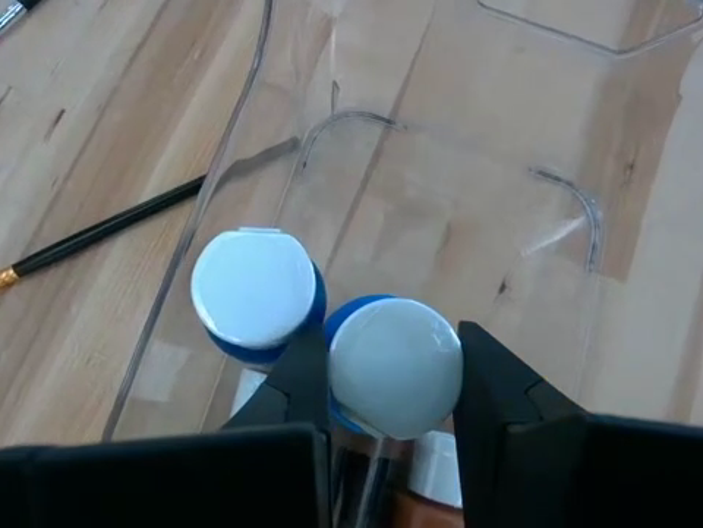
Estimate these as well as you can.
**What depth does the camera see the spot at pixel (145, 313) at?
A. 0.198 m
B. 0.414 m**
A

**Checking: how far is the spot at pixel (418, 339) from my camera right now?
A. 0.196 m
B. 0.093 m**
B

**Which is the far one, the spot at pixel (516, 94) or the spot at pixel (131, 361)?
A. the spot at pixel (131, 361)
B. the spot at pixel (516, 94)**
B

**Work out how far the spot at pixel (516, 94) is from the spot at pixel (160, 316).
A. 0.199 m
B. 0.067 m
C. 0.115 m**
A

**What's the depth of the spot at pixel (336, 291) in this frame?
A. 0.208 m
B. 0.390 m**
A

**how far the spot at pixel (336, 291) from the spot at pixel (145, 313)
A. 0.038 m
B. 0.017 m
C. 0.081 m**
C

